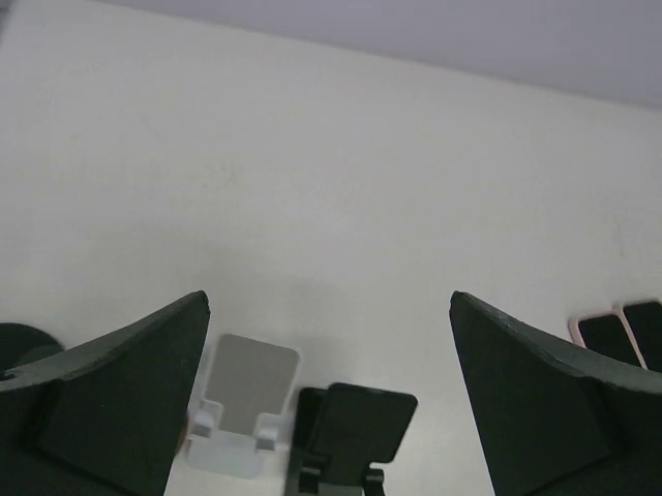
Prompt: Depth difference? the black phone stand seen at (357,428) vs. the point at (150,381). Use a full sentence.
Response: The depth of the black phone stand seen at (357,428) exceeds that of the point at (150,381) by 7.6 inches.

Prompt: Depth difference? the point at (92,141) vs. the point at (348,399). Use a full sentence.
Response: The depth of the point at (92,141) exceeds that of the point at (348,399) by 6.3 inches.

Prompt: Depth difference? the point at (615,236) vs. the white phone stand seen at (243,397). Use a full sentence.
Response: The depth of the point at (615,236) exceeds that of the white phone stand seen at (243,397) by 10.5 inches.

